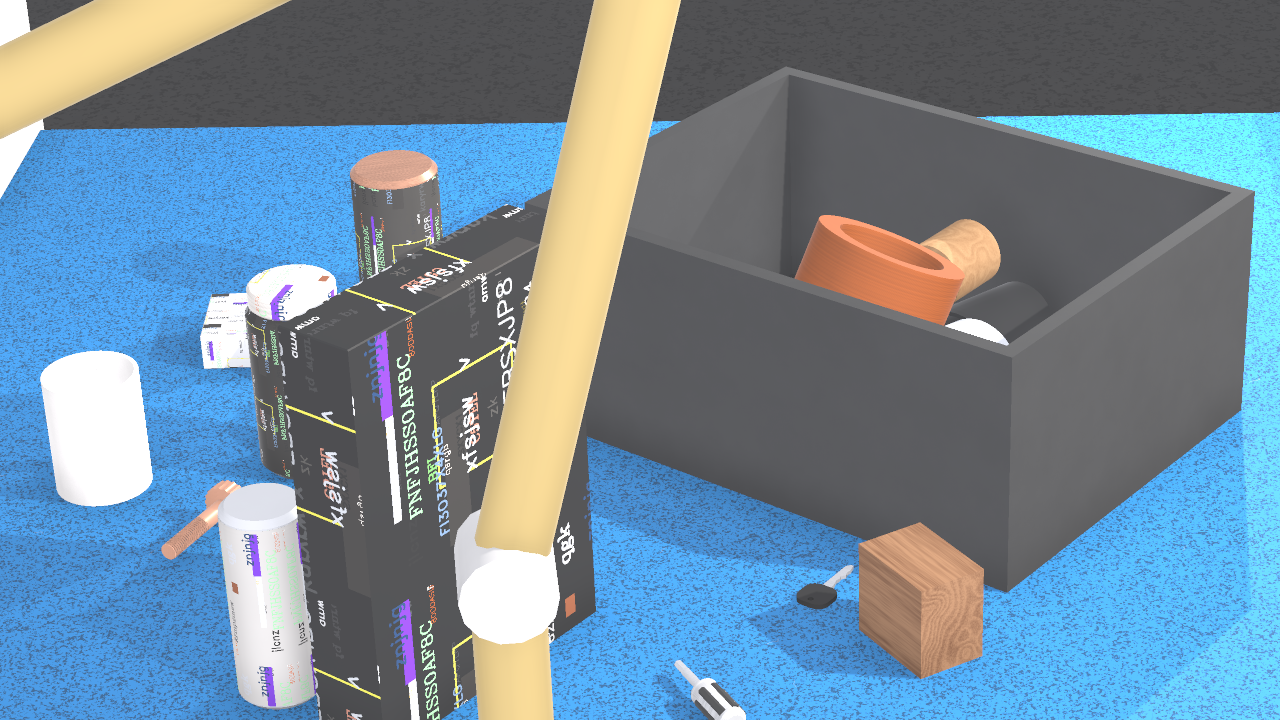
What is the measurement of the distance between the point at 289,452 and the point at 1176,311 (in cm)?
61.1

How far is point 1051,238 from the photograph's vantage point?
7.063 ft

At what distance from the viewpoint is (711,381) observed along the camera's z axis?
201.6 cm

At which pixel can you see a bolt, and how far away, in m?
(200,521), 1.996 m

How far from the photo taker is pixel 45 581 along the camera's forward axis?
1972 mm

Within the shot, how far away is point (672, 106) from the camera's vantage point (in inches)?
190.04

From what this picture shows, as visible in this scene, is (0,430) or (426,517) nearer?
(426,517)

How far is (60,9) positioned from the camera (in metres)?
5.327

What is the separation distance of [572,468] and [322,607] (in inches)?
7.41

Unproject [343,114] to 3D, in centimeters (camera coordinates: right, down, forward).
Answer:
(-48.1, -39.8, 485.0)

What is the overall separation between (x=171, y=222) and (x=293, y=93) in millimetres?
2497

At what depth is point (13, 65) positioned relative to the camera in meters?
1.498

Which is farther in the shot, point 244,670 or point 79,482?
point 79,482

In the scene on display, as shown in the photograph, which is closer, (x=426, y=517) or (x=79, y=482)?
(x=426, y=517)

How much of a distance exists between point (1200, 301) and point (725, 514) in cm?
35.1

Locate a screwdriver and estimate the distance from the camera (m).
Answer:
(711, 697), 1.790 m

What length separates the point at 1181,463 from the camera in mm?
2053

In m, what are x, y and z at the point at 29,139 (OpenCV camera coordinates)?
(-0.534, -0.193, 2.617)

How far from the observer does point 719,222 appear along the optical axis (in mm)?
2236
